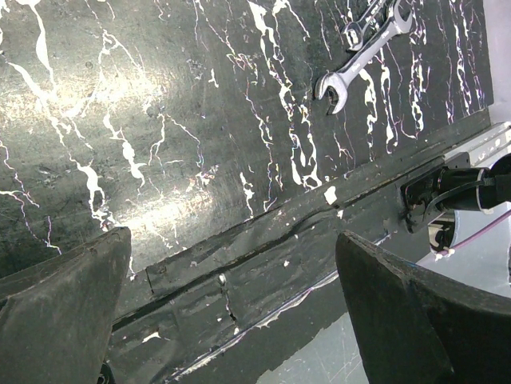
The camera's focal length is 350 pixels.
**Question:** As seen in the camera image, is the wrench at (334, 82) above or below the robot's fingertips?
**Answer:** The wrench at (334, 82) appears above the robot's fingertips in the camera image.

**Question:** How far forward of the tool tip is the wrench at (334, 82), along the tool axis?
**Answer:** Around 25.8 cm forward.

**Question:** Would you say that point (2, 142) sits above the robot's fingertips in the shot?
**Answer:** Yes.

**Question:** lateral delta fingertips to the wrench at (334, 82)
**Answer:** Probably 10.9 cm to the right.

